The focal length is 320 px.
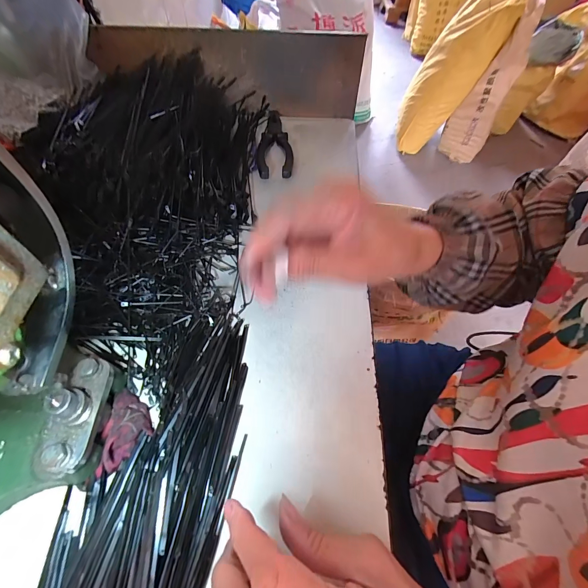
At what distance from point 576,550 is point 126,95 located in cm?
61.0

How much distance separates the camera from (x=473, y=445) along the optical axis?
27.6 centimetres

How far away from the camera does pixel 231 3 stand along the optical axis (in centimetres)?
207.7

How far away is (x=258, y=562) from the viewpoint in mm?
151

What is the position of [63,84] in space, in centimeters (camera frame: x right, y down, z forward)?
(-33.1, -30.0, 45.2)

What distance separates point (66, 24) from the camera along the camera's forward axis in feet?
1.41

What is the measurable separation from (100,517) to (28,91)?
503 mm

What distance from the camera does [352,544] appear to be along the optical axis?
0.596 ft

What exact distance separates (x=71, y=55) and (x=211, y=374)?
504 millimetres

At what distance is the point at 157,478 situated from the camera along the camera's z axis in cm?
22.7

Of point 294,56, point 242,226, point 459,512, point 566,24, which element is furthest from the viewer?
point 566,24

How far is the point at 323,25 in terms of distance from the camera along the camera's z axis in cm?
156.7

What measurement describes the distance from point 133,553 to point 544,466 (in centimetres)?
27.8

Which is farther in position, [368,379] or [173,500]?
[368,379]

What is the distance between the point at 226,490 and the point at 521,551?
0.703ft

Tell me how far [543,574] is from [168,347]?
1.060 feet

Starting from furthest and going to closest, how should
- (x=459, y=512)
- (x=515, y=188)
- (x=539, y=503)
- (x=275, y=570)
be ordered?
(x=515, y=188) > (x=459, y=512) > (x=539, y=503) > (x=275, y=570)

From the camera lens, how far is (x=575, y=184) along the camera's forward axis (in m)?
0.26

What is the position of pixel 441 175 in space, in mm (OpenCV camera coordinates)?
(809, -653, 1734)

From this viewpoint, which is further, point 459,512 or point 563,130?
point 563,130

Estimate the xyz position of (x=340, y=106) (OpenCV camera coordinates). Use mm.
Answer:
(77, -310, 520)

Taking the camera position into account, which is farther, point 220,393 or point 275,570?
point 220,393

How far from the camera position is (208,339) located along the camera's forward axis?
0.30m
